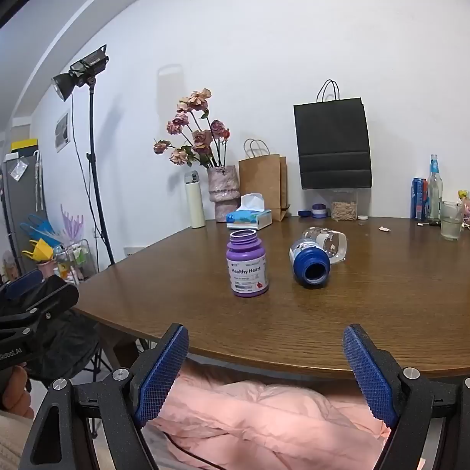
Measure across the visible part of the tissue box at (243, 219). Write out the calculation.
Physical size ≈ 16.5 cm
Opposite edges: (225, 220), (271, 219)
Size in the image = √((271 − 225)² + (220 − 219)²) = 46 px
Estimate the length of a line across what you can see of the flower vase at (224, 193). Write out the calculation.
Physical size ≈ 12.9 cm
Opposite edges: (209, 195), (239, 192)
Size in the image = √((239 − 209)² + (195 − 192)²) = 30 px
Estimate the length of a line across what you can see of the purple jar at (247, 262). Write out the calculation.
Physical size ≈ 5.9 cm
Opposite edges: (227, 265), (265, 261)
Size in the image = √((265 − 227)² + (265 − 261)²) = 38 px
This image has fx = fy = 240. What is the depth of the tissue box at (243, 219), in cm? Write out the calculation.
Distance = focal length × physical size / size in the image = 240 × 16.5 / 46 = 86.1 cm
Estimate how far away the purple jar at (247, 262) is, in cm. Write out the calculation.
Distance = focal length × physical size / size in the image = 240 × 5.9 / 38 = 37.3 cm
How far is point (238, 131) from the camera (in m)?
0.924
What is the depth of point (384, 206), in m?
0.856
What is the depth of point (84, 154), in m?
1.303
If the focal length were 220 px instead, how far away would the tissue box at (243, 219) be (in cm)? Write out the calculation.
Distance = focal length × physical size / size in the image = 220 × 16.5 / 46 = 78.9 cm
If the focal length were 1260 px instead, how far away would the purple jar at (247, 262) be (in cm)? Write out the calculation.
Distance = focal length × physical size / size in the image = 1260 × 5.9 / 38 = 195.6 cm
